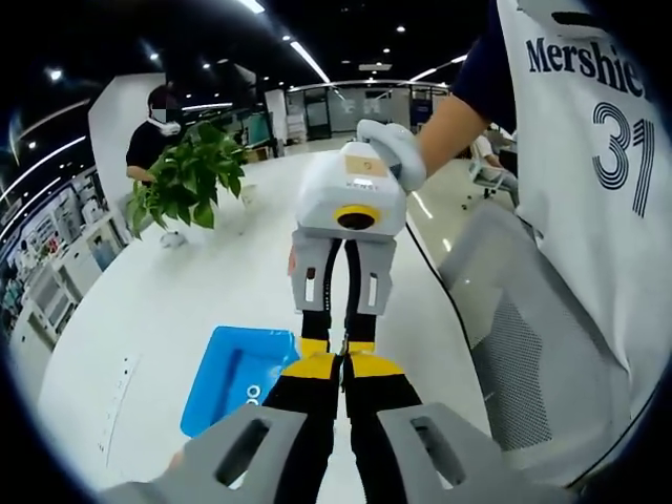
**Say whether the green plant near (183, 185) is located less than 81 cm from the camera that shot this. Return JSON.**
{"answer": true}

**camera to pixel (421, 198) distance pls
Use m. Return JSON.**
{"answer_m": 2.602}

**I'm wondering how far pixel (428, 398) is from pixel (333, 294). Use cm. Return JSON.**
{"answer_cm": 23.1}

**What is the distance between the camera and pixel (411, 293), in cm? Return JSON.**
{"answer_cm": 36.1}

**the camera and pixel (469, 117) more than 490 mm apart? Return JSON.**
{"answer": false}

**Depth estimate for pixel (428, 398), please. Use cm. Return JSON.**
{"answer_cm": 21.2}

